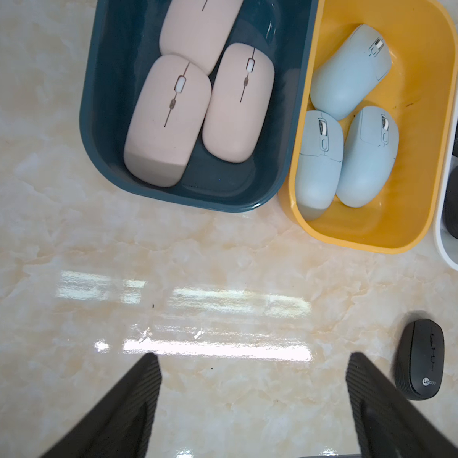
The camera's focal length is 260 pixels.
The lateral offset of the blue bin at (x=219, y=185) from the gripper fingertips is 3.9 cm left.
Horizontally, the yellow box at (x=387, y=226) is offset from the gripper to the right.
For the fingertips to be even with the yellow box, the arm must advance 20.7 cm.
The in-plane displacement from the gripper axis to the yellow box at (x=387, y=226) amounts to 15.5 cm right and 5.2 cm down.
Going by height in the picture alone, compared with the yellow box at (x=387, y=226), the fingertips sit lower.
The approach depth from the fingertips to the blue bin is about 19.8 cm.
